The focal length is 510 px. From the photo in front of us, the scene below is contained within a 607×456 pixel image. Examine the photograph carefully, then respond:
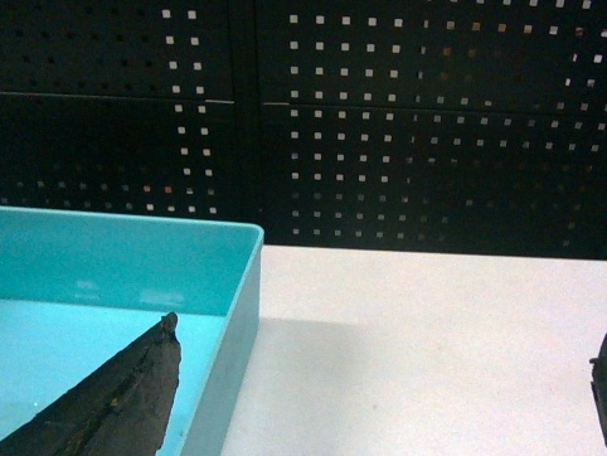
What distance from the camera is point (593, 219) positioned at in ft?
2.74

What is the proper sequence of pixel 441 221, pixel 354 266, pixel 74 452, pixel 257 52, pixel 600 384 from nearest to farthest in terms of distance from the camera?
pixel 74 452
pixel 600 384
pixel 354 266
pixel 257 52
pixel 441 221

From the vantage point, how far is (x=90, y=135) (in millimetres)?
841

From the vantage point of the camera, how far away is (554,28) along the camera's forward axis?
688mm

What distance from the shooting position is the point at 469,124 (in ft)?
2.54

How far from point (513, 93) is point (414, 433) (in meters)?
0.57

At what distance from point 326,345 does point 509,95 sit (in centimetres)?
52.1

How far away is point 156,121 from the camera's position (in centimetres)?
81.7

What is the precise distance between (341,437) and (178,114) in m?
0.59

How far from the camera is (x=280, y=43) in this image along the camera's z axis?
737 millimetres

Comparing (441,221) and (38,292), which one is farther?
(441,221)

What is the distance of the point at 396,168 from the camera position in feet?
2.70

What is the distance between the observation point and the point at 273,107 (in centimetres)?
78.9

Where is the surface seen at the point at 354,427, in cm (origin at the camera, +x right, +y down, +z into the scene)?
(3.9, 15.0, 37.6)

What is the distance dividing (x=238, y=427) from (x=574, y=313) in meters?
0.34

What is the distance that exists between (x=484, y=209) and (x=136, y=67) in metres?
0.60

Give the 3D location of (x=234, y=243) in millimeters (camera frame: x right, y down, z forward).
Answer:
(-57, 13, 432)

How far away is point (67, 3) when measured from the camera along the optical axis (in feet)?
2.42

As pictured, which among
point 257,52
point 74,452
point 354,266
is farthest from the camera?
point 257,52

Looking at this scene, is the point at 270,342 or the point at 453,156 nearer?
the point at 270,342

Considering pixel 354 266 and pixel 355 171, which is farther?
pixel 355 171

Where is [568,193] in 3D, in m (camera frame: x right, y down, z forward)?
(0.446, -0.058, 0.816)

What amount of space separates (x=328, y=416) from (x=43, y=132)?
705 millimetres
